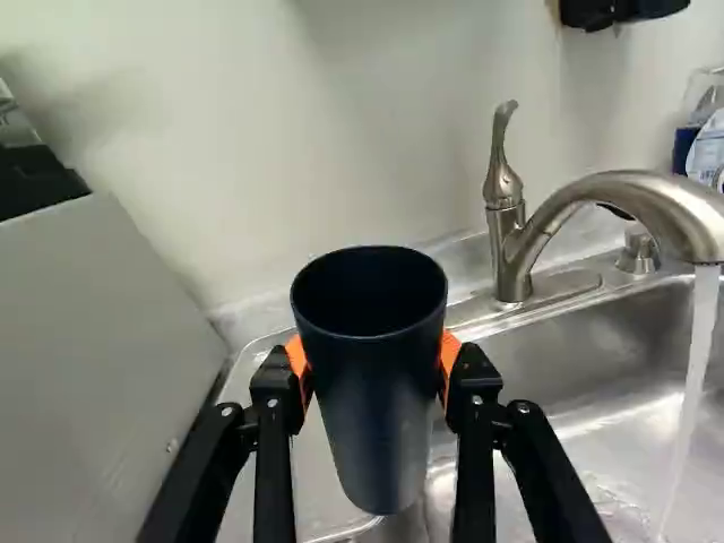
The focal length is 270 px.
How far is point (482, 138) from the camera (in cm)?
41.2
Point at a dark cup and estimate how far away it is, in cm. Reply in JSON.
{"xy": [368, 304], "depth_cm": 17.0}
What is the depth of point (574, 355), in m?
0.409
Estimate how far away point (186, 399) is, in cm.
36.7
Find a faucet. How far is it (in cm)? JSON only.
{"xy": [680, 209], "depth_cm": 16.9}
